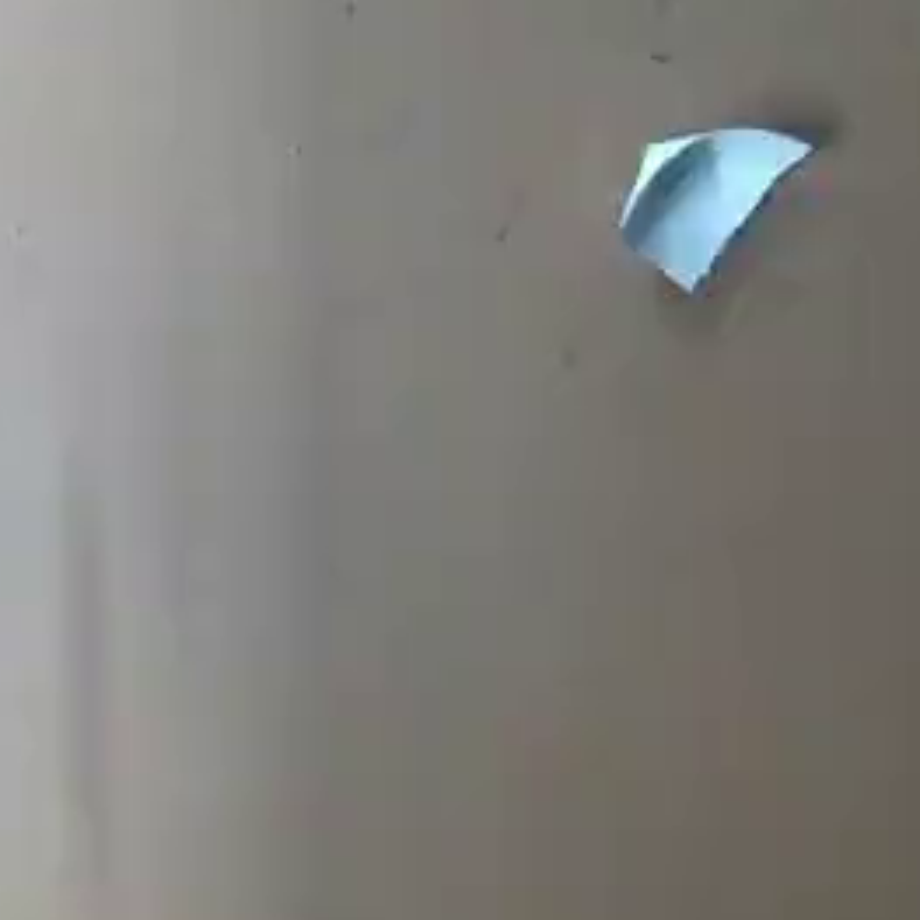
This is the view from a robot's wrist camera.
<question>the paper at [701, 183] how wide
Report lengths in centimetres. Roughly is fine.</question>
<answer>6 cm</answer>
<question>What's the range from the camera to the paper at [701, 183] (centimetres)? Roughly is fine.</question>
<answer>52 cm</answer>
